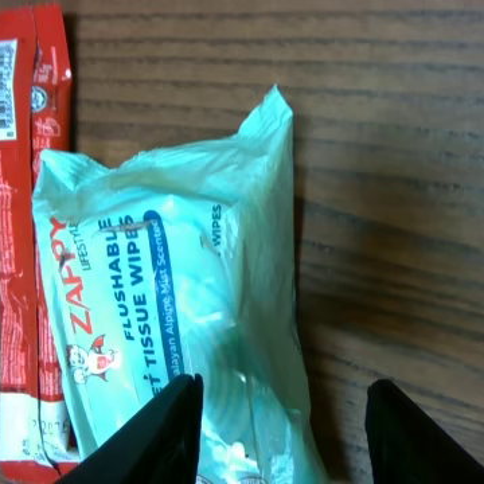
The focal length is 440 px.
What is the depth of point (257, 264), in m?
0.11
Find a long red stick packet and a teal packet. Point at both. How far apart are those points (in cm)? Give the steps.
Long red stick packet: pixel (20, 47), depth ≈ 13.6 cm
Teal packet: pixel (164, 230), depth ≈ 10.6 cm
Difference in the image plane ≈ 8.0 cm
Depth difference = 13.6 − 10.6 = 3.0 cm
Total distance = √(difference in the image plane² + depth difference²) = √(8.0² + 3.0²) = 8.5 cm
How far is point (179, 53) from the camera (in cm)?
13.2
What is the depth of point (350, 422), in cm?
12.7
